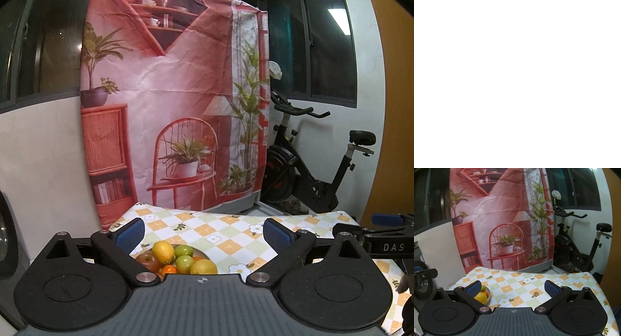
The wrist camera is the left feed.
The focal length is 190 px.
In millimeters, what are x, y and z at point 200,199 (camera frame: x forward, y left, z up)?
(1216, 15, -151)

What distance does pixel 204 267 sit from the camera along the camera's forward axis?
1.190ft

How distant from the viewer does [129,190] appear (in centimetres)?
90.9

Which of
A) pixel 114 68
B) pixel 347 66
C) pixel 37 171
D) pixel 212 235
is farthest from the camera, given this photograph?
pixel 347 66

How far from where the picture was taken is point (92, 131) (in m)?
0.727

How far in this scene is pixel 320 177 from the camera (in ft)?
4.772

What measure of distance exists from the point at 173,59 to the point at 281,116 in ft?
3.282

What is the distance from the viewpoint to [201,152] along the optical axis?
3.678 ft

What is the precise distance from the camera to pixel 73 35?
74.6cm

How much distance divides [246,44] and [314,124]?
2.869 feet

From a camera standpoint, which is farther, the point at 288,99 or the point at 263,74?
the point at 288,99

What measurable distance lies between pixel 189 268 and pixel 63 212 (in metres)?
1.032

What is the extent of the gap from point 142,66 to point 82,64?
283mm

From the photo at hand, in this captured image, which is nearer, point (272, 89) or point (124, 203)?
point (124, 203)

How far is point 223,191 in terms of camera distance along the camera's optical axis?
132.4cm

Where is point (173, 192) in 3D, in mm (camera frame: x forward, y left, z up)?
(1083, 168, -97)

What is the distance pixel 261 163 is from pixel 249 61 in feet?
2.530

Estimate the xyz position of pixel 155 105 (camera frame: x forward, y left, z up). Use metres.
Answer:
(0.869, 0.230, 0.334)

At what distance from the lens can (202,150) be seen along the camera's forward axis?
1.121m

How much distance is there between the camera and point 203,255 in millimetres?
461

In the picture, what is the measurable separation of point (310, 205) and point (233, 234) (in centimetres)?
105.9

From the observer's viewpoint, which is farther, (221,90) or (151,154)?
(221,90)

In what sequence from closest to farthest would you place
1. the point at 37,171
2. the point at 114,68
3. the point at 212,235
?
the point at 212,235 → the point at 114,68 → the point at 37,171
